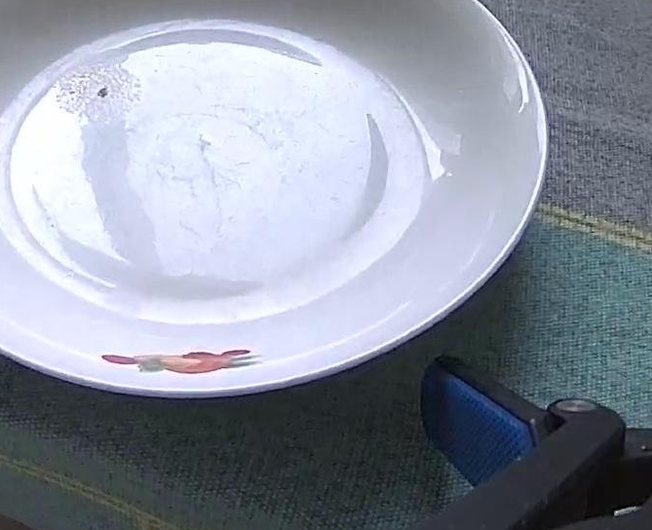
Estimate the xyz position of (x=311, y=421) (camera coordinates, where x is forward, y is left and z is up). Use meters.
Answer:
(0.162, 0.003, -0.035)

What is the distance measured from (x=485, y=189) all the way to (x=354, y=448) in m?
0.07

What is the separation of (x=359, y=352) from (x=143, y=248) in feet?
0.23

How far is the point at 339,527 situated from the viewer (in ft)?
0.49

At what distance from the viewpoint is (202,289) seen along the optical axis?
17.4 cm

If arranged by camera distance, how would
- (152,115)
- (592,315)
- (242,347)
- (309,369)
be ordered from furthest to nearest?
(152,115), (592,315), (242,347), (309,369)

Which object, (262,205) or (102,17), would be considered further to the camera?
(102,17)

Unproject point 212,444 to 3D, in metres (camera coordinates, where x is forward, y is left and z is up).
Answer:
(0.156, 0.024, -0.040)

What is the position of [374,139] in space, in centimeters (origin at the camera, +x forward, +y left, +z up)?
(20.9, -1.4, 3.6)

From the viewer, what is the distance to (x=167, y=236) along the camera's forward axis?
0.18 meters

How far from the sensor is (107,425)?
155 mm

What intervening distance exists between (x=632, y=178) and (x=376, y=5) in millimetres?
100

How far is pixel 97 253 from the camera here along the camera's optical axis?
17.7cm

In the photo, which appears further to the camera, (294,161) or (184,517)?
(294,161)

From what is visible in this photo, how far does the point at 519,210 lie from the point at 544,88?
97mm

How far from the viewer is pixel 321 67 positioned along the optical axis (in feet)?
0.74

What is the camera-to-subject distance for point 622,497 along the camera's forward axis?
8.9 centimetres

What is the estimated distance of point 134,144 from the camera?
0.658ft

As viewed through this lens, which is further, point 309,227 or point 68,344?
point 309,227

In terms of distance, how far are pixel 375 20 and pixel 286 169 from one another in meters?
0.07

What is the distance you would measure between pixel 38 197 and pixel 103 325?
5.0 centimetres

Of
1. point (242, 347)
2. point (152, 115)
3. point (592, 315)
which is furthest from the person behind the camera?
point (152, 115)

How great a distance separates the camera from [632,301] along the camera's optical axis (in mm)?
191
